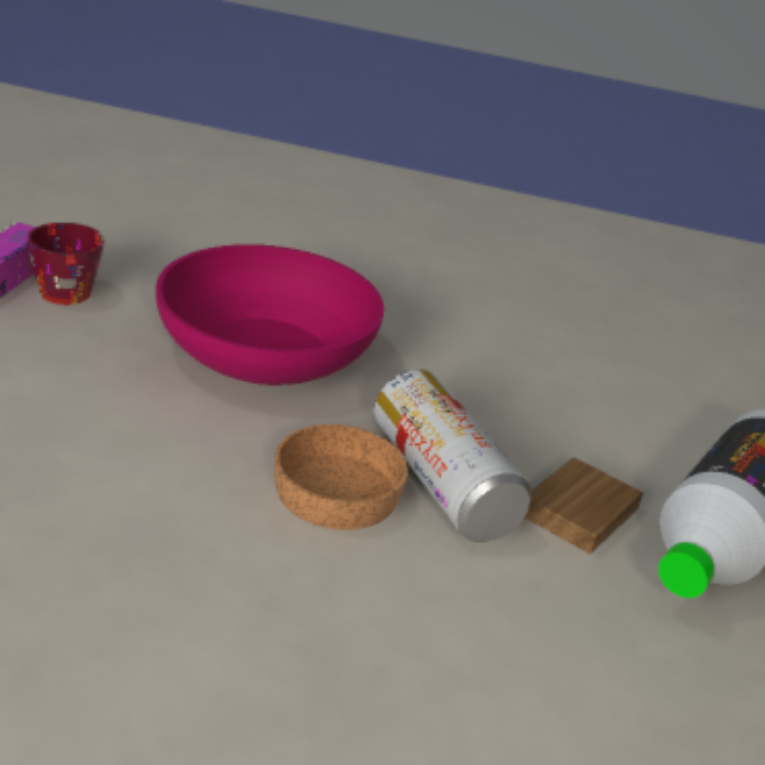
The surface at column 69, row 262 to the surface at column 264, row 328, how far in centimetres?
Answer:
15.9
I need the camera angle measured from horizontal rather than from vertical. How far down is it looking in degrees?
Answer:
31
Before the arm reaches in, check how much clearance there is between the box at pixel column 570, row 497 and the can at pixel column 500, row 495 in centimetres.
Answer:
1.0
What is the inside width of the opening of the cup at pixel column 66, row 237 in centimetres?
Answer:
5.4
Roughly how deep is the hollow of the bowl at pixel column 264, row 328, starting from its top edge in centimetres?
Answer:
4.8
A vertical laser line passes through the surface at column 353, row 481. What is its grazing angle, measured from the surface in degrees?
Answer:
90
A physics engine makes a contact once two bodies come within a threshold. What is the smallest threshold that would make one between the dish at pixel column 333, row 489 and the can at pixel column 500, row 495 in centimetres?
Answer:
0.5
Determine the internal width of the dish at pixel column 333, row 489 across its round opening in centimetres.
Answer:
8.1
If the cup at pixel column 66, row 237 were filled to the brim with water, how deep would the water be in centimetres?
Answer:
4.6
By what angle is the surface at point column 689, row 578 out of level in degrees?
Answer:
90
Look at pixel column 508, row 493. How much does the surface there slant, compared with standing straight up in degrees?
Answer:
2
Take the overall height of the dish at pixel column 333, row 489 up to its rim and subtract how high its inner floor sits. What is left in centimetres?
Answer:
2.1
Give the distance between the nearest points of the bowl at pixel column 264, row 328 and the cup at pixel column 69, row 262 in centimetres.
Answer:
6.0
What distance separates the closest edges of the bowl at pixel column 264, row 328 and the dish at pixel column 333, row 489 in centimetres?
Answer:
5.4
